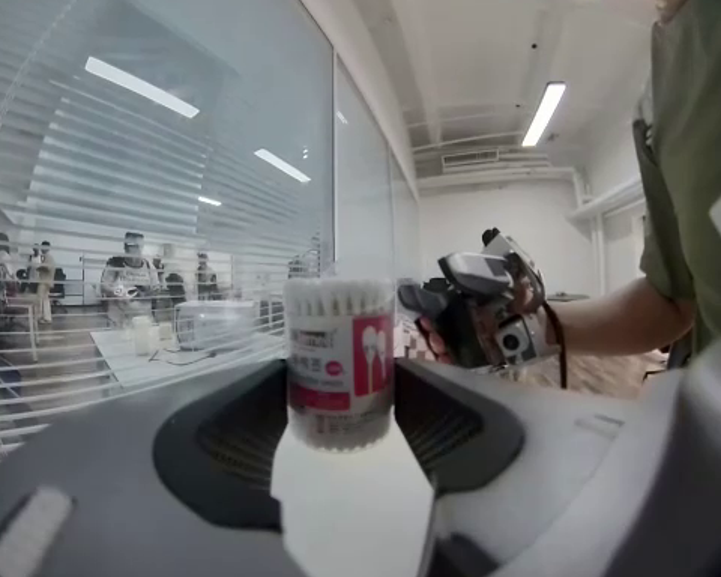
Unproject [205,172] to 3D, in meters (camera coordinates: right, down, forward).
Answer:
(-0.300, -0.221, 0.339)

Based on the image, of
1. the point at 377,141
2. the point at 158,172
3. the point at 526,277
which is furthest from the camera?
the point at 377,141

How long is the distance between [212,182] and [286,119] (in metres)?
0.34

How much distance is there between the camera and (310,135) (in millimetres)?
635

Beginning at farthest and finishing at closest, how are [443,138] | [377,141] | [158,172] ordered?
[443,138] > [377,141] > [158,172]

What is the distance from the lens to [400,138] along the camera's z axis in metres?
2.17

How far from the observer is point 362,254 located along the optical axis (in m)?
1.06

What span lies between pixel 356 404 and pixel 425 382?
0.03 metres

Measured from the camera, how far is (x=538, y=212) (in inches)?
124.21

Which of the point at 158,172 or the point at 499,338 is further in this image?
the point at 158,172

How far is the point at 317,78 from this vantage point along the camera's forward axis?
64.5 cm

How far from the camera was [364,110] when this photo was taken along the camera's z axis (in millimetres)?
1144

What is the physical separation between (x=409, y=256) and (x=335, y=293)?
2410mm

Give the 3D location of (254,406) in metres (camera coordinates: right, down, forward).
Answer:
(-0.034, 0.041, 0.068)

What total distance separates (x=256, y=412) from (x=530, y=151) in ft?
14.41

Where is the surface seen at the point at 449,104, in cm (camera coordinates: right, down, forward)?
(120.3, -224.6, 222.0)

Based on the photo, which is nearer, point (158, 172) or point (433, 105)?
point (158, 172)

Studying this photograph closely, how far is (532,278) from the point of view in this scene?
0.21m

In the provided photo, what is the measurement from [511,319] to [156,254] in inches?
19.52

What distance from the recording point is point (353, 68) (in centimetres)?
92.6

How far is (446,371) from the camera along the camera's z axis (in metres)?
0.08

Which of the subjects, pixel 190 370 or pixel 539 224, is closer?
pixel 190 370

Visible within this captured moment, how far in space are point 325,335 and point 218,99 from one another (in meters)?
0.56
